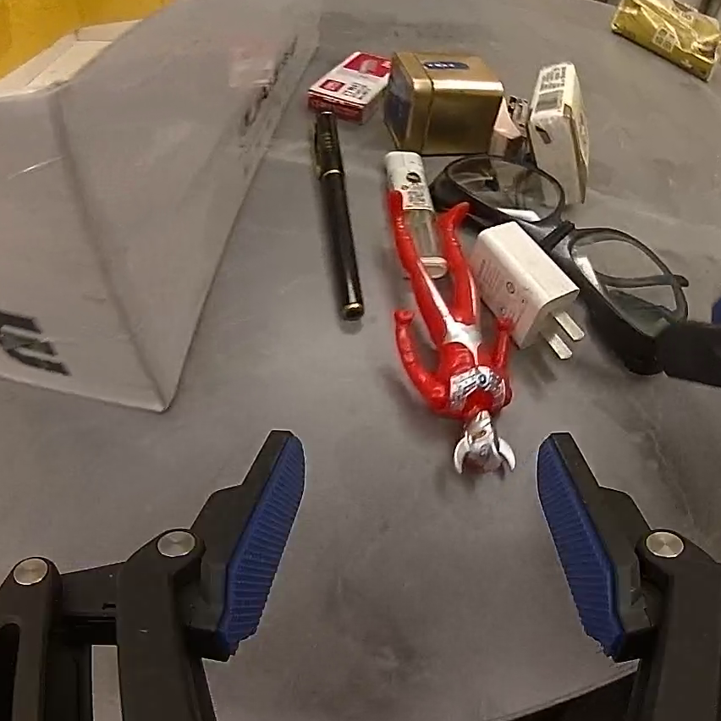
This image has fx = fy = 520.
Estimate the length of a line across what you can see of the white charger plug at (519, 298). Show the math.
Physical span ≈ 3.4 cm
Edges: (498, 318), (557, 265)
Span in the image = √((557 − 498)² + (318 − 265)²) = 79 px
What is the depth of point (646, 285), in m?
0.27
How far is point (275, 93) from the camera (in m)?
0.26
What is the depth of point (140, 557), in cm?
6.8
